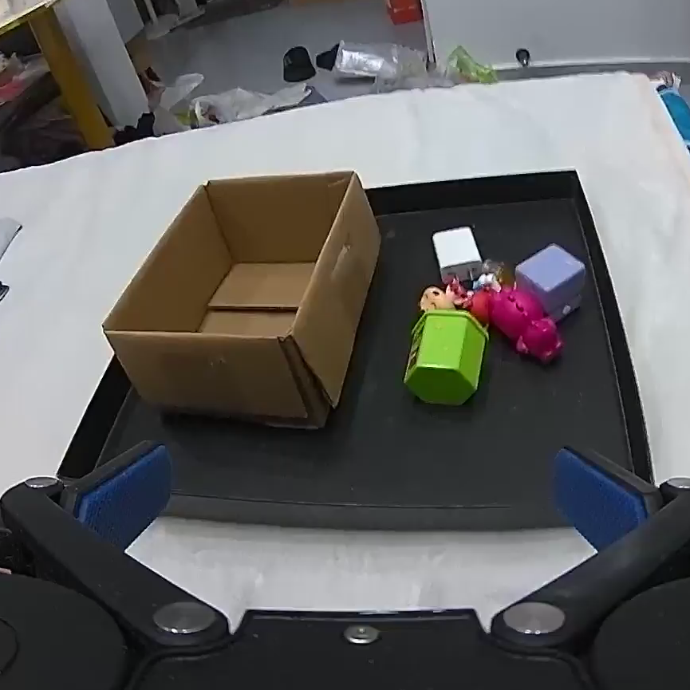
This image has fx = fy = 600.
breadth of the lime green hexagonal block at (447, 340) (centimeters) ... 4.9
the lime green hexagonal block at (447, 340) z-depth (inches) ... 15.8
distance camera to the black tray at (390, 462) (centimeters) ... 39.8
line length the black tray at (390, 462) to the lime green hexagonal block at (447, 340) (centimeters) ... 9.2
